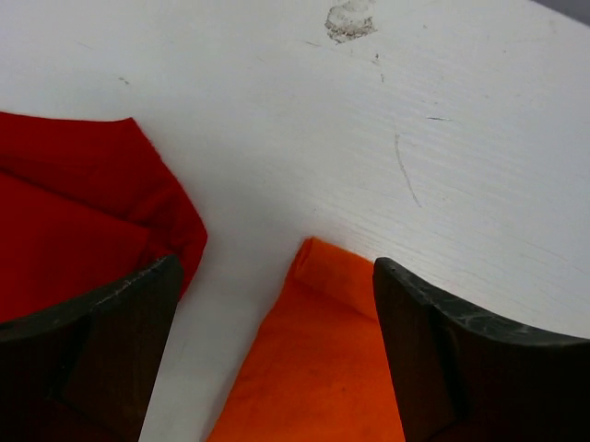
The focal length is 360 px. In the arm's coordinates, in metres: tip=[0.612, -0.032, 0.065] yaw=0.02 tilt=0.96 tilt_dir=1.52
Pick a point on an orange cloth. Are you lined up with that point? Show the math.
Orange cloth: at (314, 381)
Where the gripper would land if it went straight down: (271, 261)
Offset right in the picture ≈ 0.022 m
Offset up in the picture ≈ -0.061 m
Picture right, in the arm's axes = (cos(yaw), sin(yaw)) = (cos(0.02), sin(0.02)) = (1.000, 0.020)
Picture up, in the arm's axes = (-sin(yaw), cos(yaw)) = (-0.020, 1.000)
Move = offset right × picture right + offset up × picture up = 0.022 × (1.000, 0.020) + (-0.061) × (-0.020, 1.000) = (0.023, -0.061) m
New position = tip + move = (0.612, -0.032) + (0.023, -0.061) = (0.635, -0.093) m
Length of the move = √(0.023² + (-0.061)²) = 0.065 m
Lined up (within 0.02 m)? 0.065 ≥ 0.02, so no
